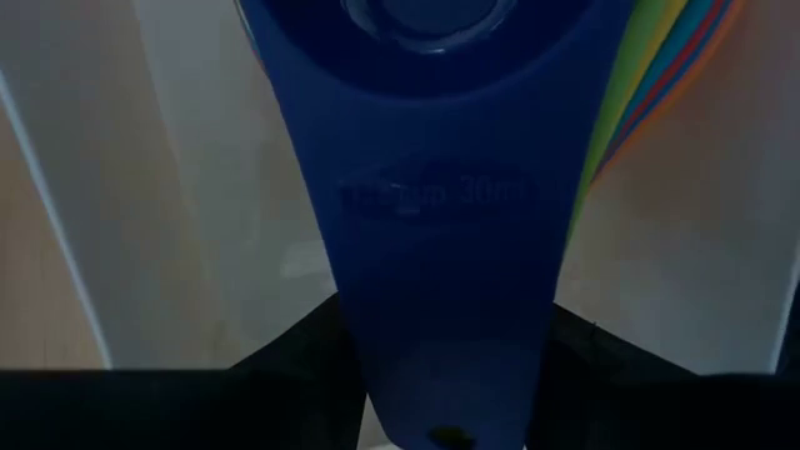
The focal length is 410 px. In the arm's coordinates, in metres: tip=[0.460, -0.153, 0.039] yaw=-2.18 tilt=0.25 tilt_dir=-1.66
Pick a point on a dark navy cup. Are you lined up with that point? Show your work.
Dark navy cup: at (440, 91)
Where the gripper would land: (440, 299)
Error right in the picture ≈ -0.016 m
Error up in the picture ≈ 0.049 m
Picture right, in the arm's axes = (cos(yaw), sin(yaw)) = (cos(-2.18), sin(-2.18)) = (-0.572, -0.820)
Picture up, in the arm's axes = (-sin(yaw), cos(yaw)) = (0.820, -0.572)
Move = error right × picture right + error up × picture up = -0.016 × (-0.572, -0.820) + 0.049 × (0.820, -0.572) = (0.049, -0.015) m
Goal = tip + move = (0.460, -0.153) + (0.049, -0.015) = (0.509, -0.168) m
Length of the move = √(0.049² + (-0.015)²) = 0.051 m
Lined up (within 0.02 m)? 0.051 ≥ 0.02, so no
